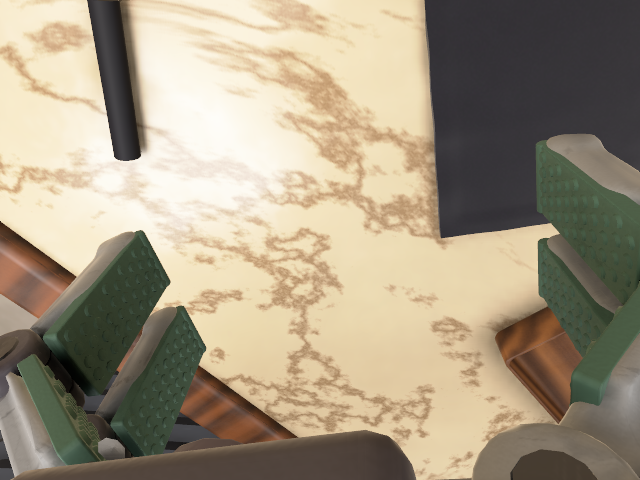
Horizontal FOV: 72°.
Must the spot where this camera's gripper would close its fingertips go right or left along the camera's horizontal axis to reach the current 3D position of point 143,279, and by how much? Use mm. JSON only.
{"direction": "left", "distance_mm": 59}

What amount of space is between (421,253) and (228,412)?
0.265m

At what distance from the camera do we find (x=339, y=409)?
0.472 metres

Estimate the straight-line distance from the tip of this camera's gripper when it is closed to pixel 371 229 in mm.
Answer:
222

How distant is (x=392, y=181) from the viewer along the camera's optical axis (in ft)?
1.090

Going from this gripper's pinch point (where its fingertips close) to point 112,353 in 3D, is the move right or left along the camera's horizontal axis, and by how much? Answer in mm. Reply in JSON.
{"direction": "left", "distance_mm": 60}

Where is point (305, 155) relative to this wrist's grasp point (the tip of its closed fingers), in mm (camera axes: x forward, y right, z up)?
(188, -18, 69)

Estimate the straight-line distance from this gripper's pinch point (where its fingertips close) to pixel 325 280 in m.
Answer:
0.249

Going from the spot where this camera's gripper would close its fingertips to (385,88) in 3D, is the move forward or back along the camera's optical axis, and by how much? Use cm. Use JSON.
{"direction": "forward", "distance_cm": 16.1}

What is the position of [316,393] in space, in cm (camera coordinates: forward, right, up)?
(46.0, -0.4, -16.0)

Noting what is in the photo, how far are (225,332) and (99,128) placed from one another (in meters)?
0.208

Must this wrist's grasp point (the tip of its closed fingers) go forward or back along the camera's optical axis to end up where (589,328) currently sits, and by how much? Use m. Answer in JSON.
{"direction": "back", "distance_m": 0.031}

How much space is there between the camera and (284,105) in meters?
0.305

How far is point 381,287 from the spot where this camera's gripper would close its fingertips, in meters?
0.256

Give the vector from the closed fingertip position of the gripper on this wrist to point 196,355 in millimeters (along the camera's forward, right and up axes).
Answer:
(13, -49, -33)

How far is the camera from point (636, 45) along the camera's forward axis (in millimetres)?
275

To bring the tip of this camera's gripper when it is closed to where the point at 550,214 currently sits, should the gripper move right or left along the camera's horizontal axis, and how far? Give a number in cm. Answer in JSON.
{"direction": "right", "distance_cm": 5.2}

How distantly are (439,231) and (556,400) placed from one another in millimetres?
245

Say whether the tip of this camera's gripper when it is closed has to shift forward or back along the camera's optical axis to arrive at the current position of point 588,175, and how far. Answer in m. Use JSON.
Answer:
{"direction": "back", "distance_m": 0.043}

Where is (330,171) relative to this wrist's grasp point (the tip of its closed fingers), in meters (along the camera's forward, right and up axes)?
(0.194, 0.000, 0.058)
